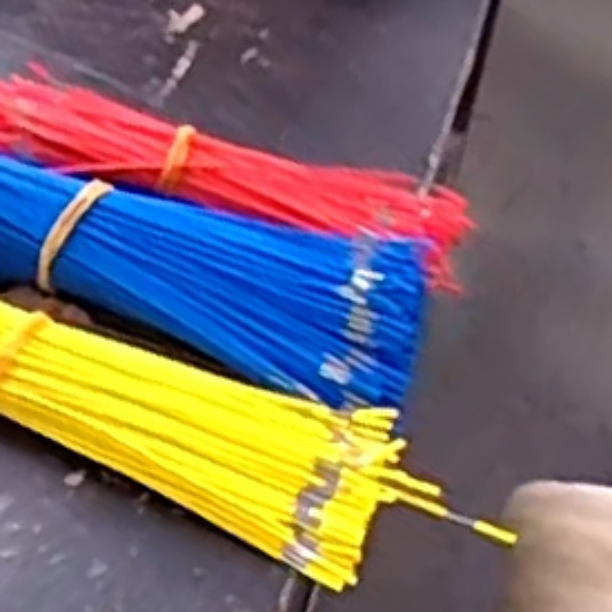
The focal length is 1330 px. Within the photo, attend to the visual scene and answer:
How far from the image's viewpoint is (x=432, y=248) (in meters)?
0.622

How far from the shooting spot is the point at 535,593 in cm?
61.5

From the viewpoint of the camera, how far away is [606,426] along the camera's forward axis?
134.9 cm

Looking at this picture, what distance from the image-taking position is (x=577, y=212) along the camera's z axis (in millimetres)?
1712

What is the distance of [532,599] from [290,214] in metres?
0.203

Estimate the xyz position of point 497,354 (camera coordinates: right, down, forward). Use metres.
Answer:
(0.187, 0.048, 1.354)

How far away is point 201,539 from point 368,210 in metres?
0.203

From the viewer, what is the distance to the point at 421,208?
63.8 cm

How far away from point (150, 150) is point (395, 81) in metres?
0.190

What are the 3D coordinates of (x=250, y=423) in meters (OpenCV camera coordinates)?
(-0.021, 0.045, 0.512)

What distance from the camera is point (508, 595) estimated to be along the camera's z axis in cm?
62.7

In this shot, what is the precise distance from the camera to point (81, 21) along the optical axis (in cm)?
77.6

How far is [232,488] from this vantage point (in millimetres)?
494

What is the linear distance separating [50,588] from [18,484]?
0.162 feet

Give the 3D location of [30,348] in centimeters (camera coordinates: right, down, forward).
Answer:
(-10.9, 1.7, 52.1)

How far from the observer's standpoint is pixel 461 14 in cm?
84.4

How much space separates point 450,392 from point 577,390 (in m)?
0.125
